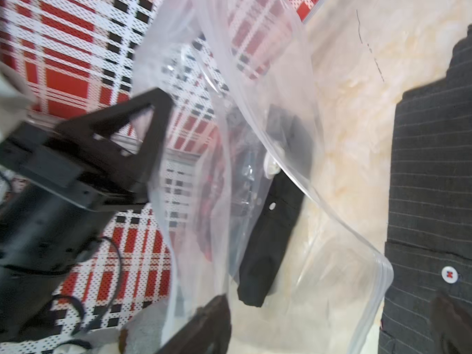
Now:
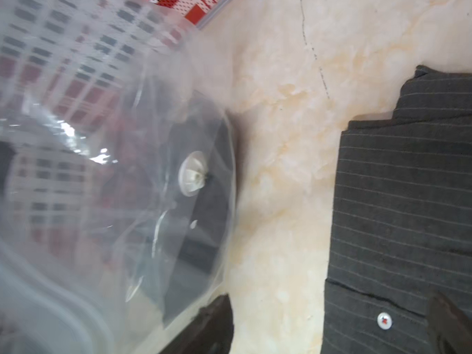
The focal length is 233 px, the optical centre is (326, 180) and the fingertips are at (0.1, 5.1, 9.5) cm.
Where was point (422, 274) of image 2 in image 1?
out of view
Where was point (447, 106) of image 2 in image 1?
out of view
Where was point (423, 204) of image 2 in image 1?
out of view
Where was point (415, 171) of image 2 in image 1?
out of view
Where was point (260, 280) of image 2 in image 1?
[325, 253]
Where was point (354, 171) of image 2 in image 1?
[410, 134]
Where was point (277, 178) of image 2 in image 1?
[338, 161]
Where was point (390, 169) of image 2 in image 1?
[446, 123]
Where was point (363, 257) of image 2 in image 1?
[422, 212]
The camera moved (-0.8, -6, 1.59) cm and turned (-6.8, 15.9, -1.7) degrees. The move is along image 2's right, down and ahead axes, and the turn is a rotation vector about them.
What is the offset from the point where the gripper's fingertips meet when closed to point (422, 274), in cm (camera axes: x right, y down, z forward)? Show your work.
Same point in image 1: out of view, so can't triangulate
Estimated depth ≈ 18.0 cm
Right of the camera ≈ 7.5 cm
Down from the camera ≈ 6.8 cm
Offset = (right, down, depth) − fingertips = (7.5, 6.8, 18.0) − (0.1, 5.1, 9.5) = (7.4, 1.7, 8.5) cm
Is that point where the fingertips would close? no
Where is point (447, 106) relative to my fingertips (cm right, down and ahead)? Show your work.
Same point in image 1: out of view, so can't triangulate
Estimated depth ≈ 18.5 cm
Right of the camera ≈ 9.6 cm
Down from the camera ≈ -5.5 cm
Offset = (right, down, depth) − fingertips = (9.6, -5.5, 18.5) − (0.1, 5.1, 9.5) = (9.5, -10.6, 9.0) cm
Is that point where the fingertips would close? no
